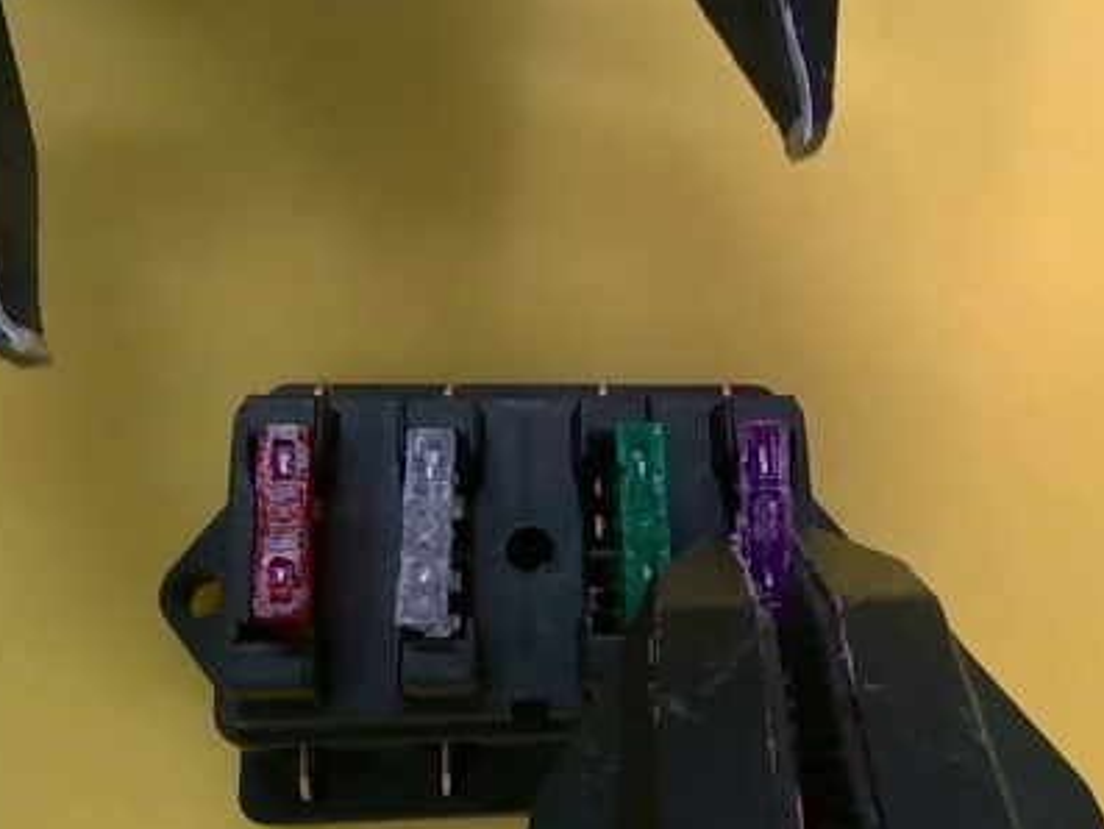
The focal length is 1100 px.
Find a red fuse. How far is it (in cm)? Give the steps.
Location: (285, 443)
Endpoints: (281, 635), (287, 424)
Apparent size = √((287 - 281)² + (635 - 424)²) = 211 px
True size ≈ 2.2 cm
Depth = focal length · true size / apparent size = 1100 · 2.2 / 211 = 11.5 cm
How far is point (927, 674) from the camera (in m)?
0.07
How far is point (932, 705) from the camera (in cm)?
7.1
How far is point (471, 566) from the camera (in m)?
0.11
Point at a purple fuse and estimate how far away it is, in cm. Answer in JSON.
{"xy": [766, 449], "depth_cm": 11.4}
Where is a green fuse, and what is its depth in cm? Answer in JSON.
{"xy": [643, 510], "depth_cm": 11.3}
